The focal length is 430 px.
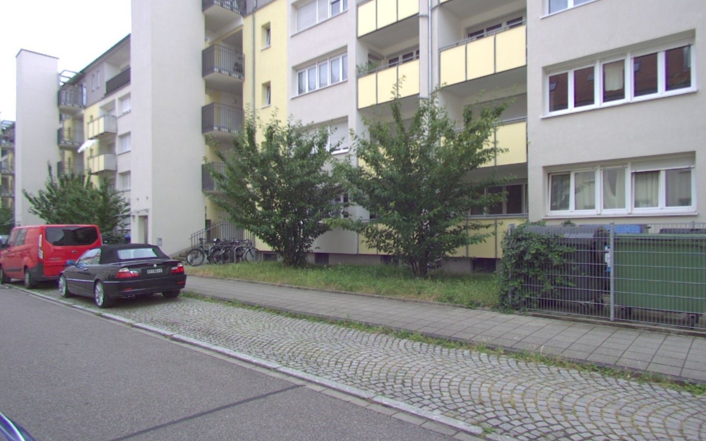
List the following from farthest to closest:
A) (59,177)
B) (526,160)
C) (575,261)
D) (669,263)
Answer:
(59,177), (526,160), (575,261), (669,263)

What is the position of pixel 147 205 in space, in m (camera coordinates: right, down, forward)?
(-9.32, -0.64, 20.01)

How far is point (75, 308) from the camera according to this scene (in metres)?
9.80

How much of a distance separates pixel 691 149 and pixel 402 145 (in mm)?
6680

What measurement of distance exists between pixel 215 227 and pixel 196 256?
1.92 metres

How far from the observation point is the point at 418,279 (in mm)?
11047

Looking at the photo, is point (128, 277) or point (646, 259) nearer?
point (646, 259)

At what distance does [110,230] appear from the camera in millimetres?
27648

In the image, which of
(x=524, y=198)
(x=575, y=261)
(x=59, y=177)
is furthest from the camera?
(x=59, y=177)

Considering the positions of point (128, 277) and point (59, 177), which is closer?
point (128, 277)

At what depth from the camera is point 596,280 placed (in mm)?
6691

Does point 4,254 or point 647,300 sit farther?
point 4,254

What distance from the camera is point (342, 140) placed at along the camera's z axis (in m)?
16.2

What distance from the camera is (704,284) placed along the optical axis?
5740mm

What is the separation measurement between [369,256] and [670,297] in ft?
36.7

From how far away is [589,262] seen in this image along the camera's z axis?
262 inches

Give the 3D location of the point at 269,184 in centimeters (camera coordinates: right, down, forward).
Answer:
(-270, -112, 1418)

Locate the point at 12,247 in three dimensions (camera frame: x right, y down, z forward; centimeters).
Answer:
(-1120, 86, 1465)

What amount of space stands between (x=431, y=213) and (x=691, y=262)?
495 cm

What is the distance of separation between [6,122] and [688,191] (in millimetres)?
67257

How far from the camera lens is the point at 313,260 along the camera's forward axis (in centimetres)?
1864

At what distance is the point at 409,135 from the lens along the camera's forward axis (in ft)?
32.3

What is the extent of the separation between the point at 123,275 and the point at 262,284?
12.2 feet
